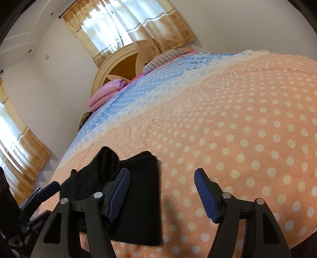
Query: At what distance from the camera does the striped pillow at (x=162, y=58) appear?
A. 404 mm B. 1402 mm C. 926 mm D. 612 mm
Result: B
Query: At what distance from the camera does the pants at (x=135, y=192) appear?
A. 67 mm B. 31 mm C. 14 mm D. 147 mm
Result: D
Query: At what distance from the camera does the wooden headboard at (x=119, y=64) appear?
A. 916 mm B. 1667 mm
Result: B
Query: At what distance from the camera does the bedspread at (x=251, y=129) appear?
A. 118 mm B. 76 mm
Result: A
